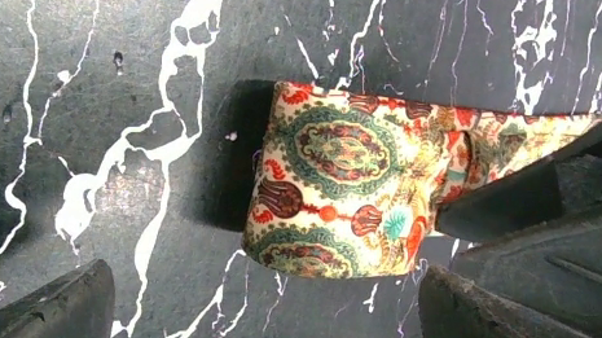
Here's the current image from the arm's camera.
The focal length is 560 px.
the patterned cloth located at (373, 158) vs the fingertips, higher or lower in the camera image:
higher
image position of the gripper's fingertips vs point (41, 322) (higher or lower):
higher
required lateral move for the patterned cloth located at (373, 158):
right
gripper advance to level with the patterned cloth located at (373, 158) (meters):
0.051
